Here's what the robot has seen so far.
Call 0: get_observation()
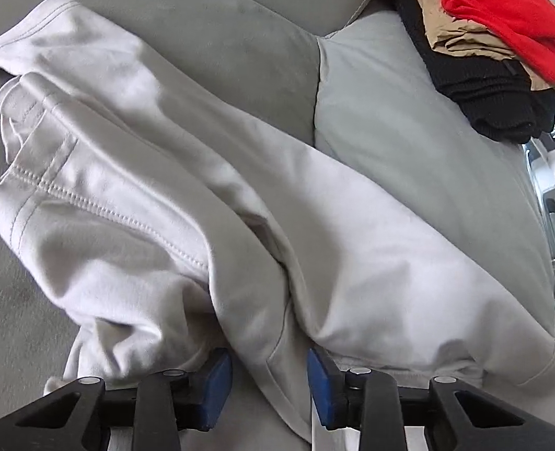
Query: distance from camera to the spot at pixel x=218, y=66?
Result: Around 0.283 meters.
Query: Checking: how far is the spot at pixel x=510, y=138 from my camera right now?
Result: 0.404 meters.
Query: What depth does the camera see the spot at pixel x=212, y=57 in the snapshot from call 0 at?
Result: It's about 0.283 meters away.
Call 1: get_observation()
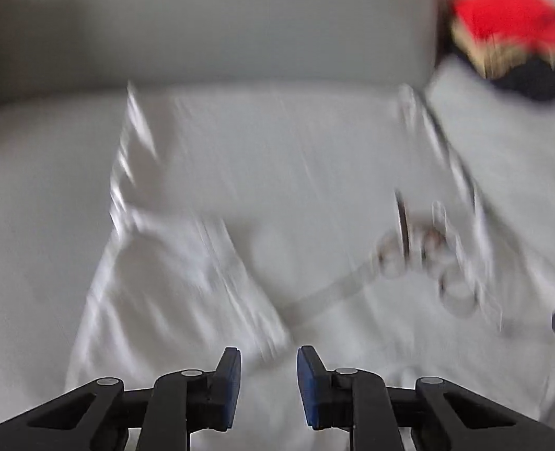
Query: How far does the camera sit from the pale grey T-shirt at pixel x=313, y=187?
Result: The camera is 0.409 meters from the pale grey T-shirt at pixel x=313, y=187.
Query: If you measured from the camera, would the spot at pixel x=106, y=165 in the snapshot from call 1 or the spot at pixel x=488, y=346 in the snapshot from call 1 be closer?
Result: Closer: the spot at pixel x=488, y=346 in the snapshot from call 1
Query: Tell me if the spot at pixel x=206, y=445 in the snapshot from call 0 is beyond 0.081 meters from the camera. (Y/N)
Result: Y.
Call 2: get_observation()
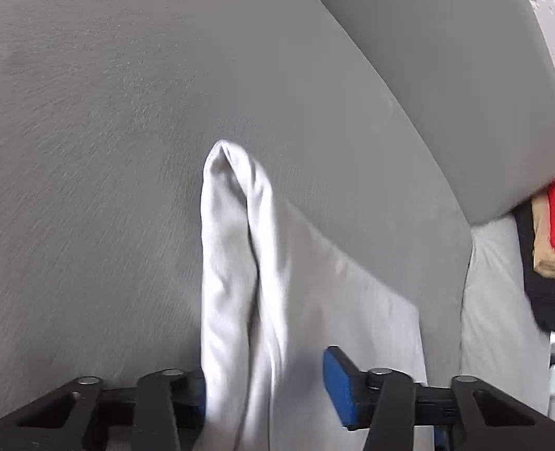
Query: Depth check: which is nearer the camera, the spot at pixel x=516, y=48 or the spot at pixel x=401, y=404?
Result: The spot at pixel x=401, y=404 is in front.
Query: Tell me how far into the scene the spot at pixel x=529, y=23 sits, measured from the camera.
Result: Looks like 0.413 meters.
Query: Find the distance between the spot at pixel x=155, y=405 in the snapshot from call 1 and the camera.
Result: The depth is 0.079 meters.
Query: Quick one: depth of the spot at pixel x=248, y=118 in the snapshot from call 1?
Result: Looks like 0.513 meters.
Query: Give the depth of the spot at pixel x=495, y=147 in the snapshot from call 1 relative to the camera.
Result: 0.478 meters, roughly.
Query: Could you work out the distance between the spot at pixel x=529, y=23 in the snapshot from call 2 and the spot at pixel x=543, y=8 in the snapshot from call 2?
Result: 0.110 meters
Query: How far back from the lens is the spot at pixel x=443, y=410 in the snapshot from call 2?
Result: About 0.080 meters from the camera.
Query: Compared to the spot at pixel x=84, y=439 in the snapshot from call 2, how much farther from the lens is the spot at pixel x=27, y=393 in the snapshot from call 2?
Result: About 0.026 meters further away.
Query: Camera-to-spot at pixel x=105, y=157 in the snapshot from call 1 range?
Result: 0.431 meters or so.
